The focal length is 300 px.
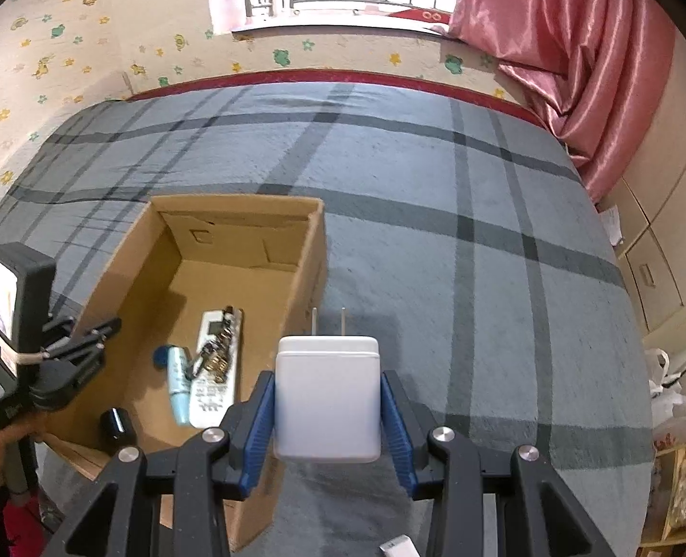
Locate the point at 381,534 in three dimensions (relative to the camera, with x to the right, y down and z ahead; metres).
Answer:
(0.039, 0.230, 0.191)

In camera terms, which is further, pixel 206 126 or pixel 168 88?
pixel 168 88

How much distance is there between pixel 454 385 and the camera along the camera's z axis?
0.279 meters

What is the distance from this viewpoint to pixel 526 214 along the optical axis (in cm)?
44.6

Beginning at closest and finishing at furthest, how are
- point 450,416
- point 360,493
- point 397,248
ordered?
point 360,493 < point 450,416 < point 397,248

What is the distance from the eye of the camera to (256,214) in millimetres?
295

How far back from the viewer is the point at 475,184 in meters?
0.483

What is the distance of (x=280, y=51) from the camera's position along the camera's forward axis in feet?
3.157

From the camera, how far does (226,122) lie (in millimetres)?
629

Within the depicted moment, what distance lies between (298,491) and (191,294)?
0.266m

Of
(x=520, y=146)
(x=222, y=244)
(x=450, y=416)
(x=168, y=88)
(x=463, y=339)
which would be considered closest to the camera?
(x=450, y=416)

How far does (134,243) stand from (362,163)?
0.395m

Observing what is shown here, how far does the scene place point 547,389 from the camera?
267 mm

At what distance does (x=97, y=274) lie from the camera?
36.7 centimetres

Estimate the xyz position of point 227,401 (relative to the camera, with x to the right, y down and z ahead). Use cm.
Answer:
(-10.8, 11.4, 24.4)

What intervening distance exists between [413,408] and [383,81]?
46.30 inches

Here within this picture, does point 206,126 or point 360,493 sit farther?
point 206,126

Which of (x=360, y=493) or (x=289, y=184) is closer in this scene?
(x=360, y=493)

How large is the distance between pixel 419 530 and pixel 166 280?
1.360 feet

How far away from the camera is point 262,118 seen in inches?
24.59

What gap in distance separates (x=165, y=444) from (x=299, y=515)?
0.522ft

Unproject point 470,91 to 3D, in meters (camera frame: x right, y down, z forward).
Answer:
(0.517, -0.760, 0.932)

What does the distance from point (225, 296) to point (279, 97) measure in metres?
0.627
